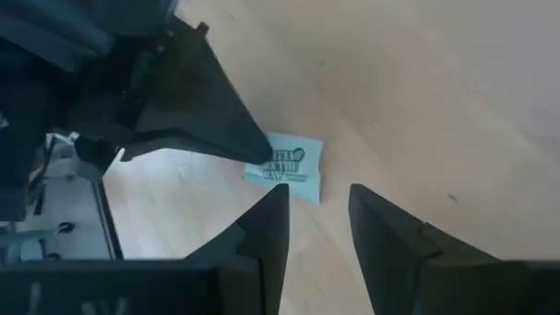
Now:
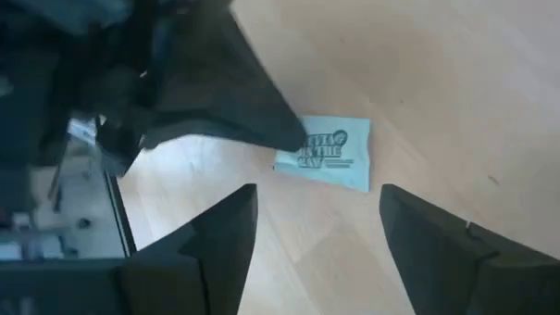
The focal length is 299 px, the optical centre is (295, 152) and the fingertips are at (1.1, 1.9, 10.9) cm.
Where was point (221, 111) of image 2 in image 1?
[195, 129]
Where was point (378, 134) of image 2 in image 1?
[329, 154]
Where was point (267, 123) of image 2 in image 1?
[237, 138]
